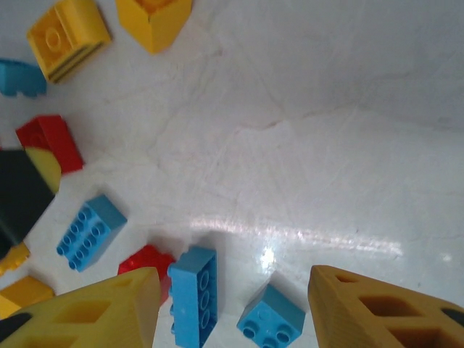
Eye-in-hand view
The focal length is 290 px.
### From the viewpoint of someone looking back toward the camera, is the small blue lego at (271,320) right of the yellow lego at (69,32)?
no

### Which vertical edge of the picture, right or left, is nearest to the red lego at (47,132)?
left

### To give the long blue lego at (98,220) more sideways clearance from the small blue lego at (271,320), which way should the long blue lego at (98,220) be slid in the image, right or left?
left

